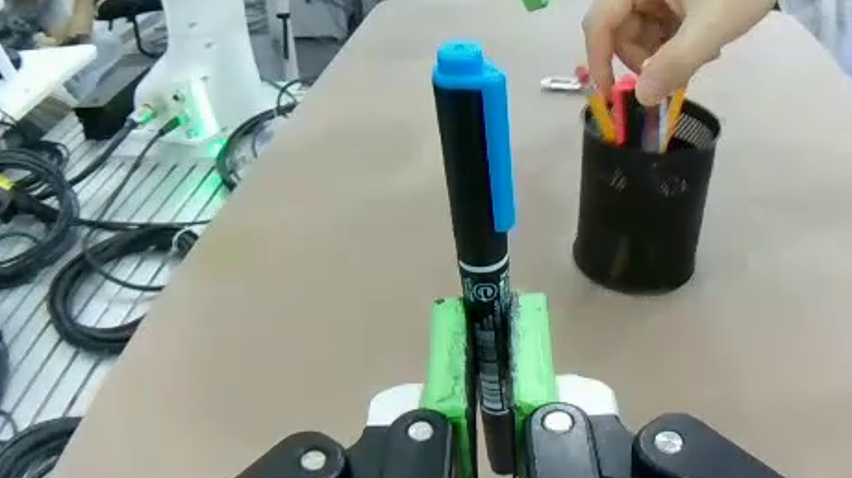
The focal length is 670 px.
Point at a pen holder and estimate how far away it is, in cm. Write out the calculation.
Location: (643, 197)
Endpoints: (580, 189), (705, 200)
Apparent size = sqrt((705 - 580)^2 + (200 - 189)^2) = 125 px
True size: about 7.5 cm
Depth = focal length * true size / apparent size = 670 * 7.5 / 125 = 40.2 cm
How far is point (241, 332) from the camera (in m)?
0.38
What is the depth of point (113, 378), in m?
0.34
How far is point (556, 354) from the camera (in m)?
0.36
